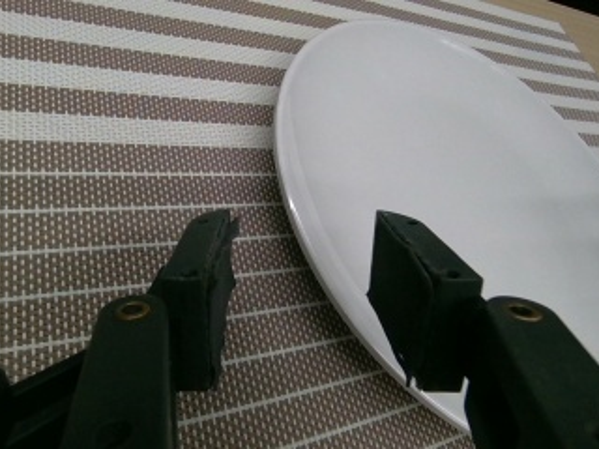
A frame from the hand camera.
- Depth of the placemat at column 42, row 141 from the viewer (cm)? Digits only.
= 12.2
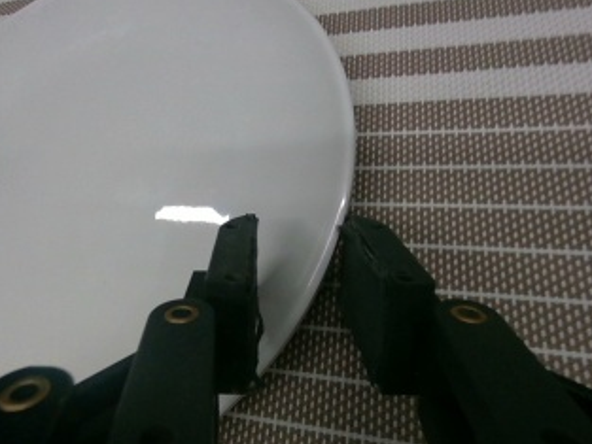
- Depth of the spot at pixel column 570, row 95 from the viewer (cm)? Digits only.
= 12.8
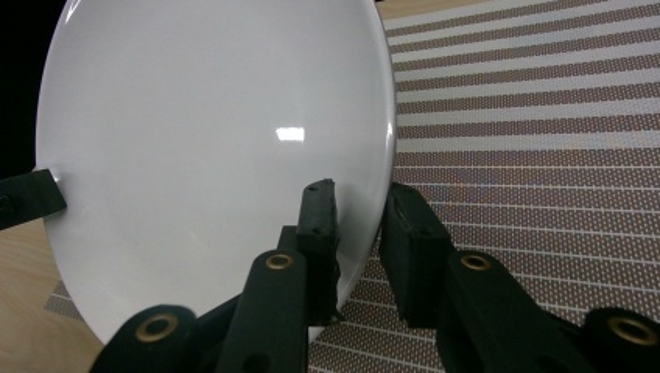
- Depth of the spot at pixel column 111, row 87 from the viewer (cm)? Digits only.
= 17.4
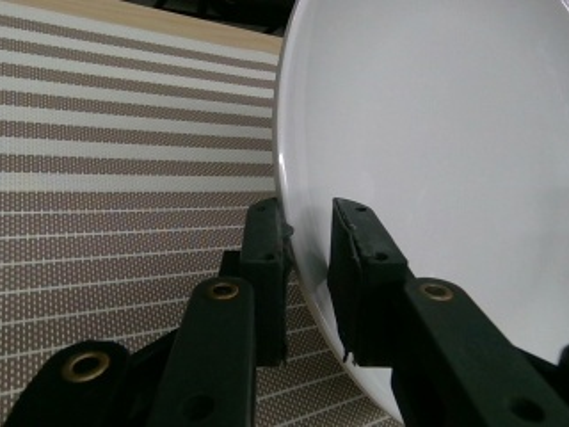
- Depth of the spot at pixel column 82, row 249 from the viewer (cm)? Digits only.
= 17.5
